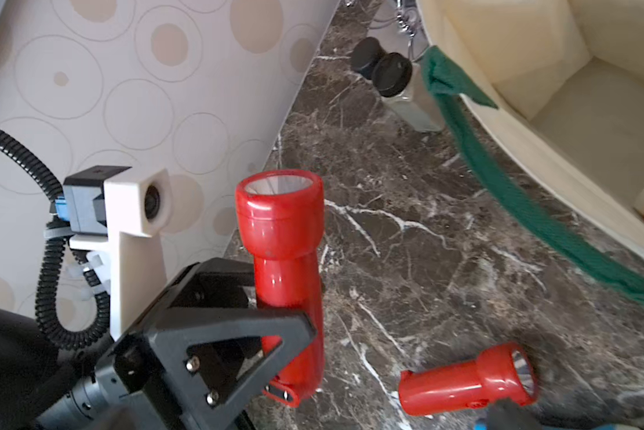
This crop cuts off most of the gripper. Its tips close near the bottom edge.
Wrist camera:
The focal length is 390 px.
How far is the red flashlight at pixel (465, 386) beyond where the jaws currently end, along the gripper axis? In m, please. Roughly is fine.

Roughly 0.18 m.

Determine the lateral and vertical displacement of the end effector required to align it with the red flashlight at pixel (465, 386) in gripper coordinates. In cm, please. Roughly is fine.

13 cm to the right / 20 cm down.

